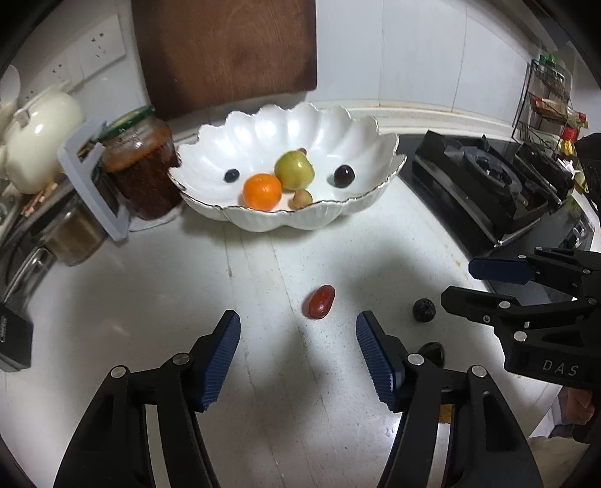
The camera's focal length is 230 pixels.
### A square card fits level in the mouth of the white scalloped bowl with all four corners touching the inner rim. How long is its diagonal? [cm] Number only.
27

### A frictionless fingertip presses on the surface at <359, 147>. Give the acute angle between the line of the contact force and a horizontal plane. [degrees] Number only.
42

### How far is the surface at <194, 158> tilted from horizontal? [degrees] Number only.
57

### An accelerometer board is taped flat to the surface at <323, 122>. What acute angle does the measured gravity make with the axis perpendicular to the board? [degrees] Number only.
56

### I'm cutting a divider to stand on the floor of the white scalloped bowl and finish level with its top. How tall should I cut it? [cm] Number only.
6

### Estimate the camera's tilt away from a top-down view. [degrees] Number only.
39

